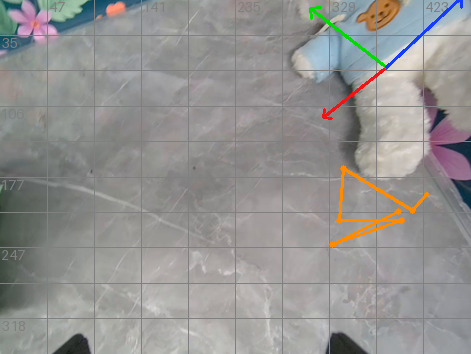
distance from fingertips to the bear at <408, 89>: 13.8 in.
